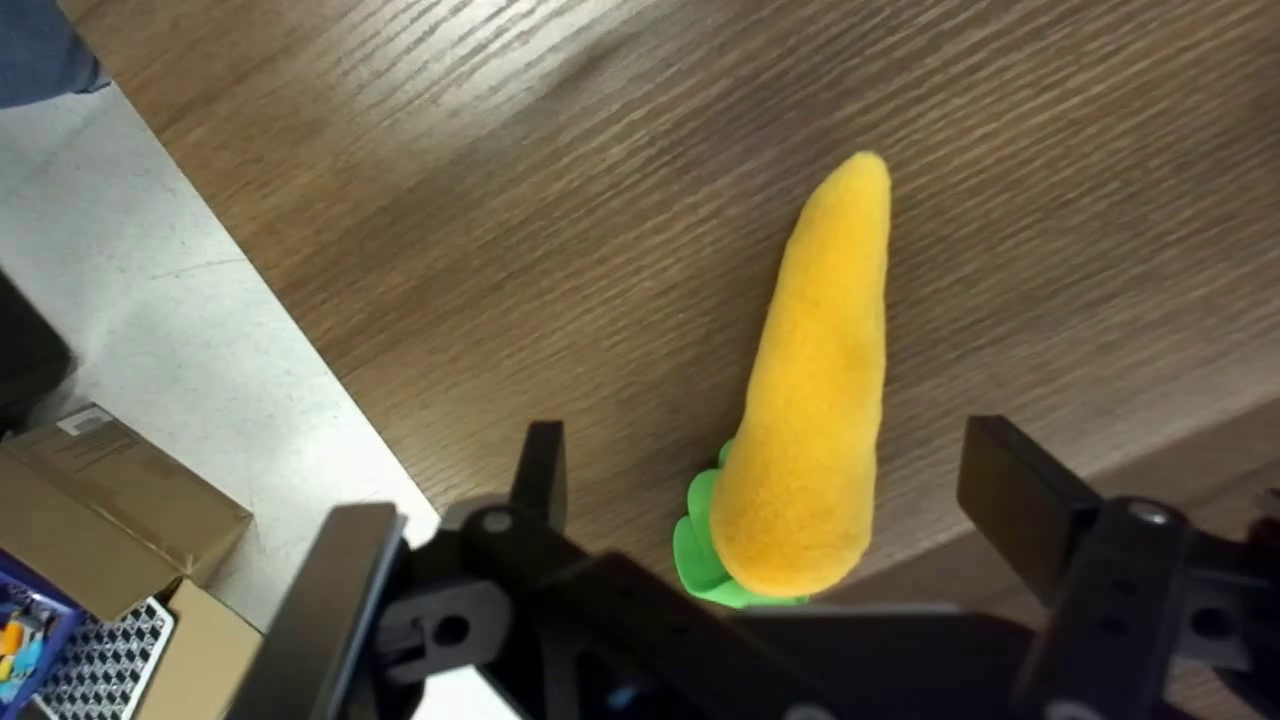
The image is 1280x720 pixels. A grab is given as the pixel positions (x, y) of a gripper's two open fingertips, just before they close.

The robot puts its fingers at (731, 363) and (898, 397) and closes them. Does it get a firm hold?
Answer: Yes

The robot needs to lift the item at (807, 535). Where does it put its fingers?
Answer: [[721, 333], [918, 391]]

